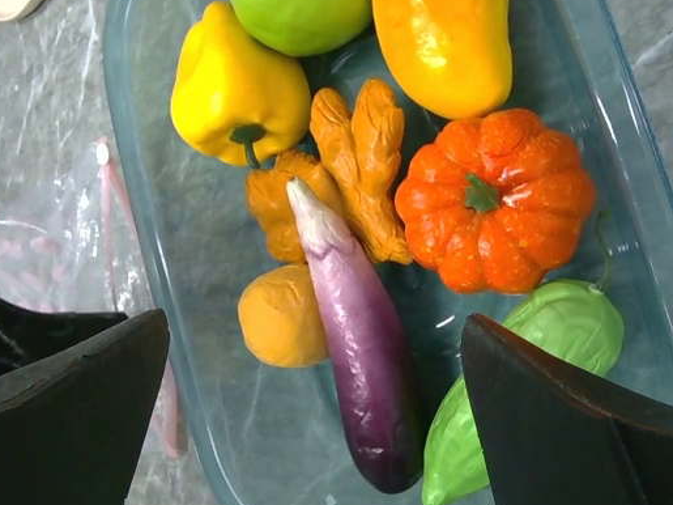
1. Which is farther from the spot the photo was taken from, the yellow pepper at (234,80) or the bag at (18,230)?
The bag.
2. Taking the point at (343,152) as the closer one, how much farther is the point at (58,233)?
~9.2 in.
3. How far back from the lens is the tray at (130,119)?
~16.5 in.
4. Compute the depth of the point at (72,166) in camera coordinates.
~18.7 in.
5. How far does the camera sit from the point at (256,202)?
~12.4 in.
6. How far from the camera would you say the point at (139,194) is?
~16.7 in.
